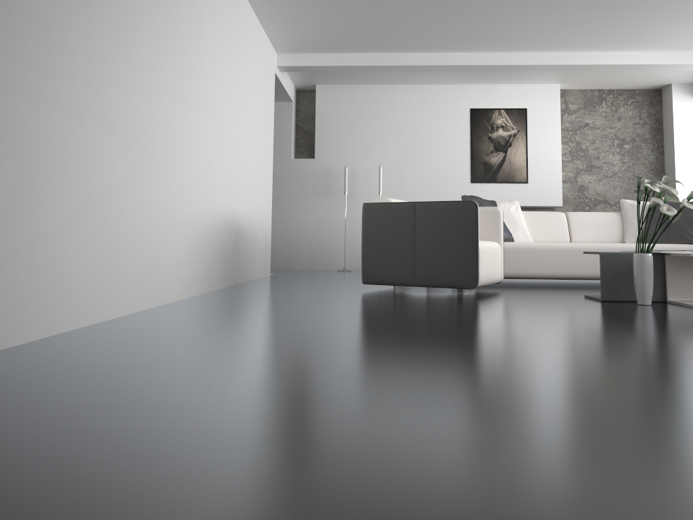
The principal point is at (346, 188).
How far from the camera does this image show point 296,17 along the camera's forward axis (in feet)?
18.8

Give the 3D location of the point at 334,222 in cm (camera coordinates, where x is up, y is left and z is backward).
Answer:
(-45, 16, -792)

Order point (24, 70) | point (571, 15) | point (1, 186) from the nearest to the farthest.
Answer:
point (1, 186)
point (24, 70)
point (571, 15)

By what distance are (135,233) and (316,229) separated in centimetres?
507

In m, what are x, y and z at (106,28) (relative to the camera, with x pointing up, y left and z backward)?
(0.70, 1.04, -2.59)

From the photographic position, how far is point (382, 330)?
2.41 metres

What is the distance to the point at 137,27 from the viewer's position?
2.92 metres

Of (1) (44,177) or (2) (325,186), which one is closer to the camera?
(1) (44,177)

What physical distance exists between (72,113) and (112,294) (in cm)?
84

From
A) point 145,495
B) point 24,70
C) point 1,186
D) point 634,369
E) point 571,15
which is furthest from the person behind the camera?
point 571,15

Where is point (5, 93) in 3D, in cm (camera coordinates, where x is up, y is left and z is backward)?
(30, 109, -190)

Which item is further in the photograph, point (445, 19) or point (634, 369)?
point (445, 19)

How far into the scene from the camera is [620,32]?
601 cm

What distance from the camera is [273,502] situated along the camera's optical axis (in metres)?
0.80

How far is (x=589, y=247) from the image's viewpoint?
5337 millimetres

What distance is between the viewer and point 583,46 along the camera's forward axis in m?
6.43

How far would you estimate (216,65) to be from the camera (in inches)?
171

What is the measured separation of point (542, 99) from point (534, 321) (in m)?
5.72

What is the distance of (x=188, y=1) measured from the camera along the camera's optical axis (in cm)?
368

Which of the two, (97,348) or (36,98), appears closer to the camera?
(97,348)

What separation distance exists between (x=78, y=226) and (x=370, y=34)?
4369mm

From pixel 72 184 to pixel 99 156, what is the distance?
0.82ft

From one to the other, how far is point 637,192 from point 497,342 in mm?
2089
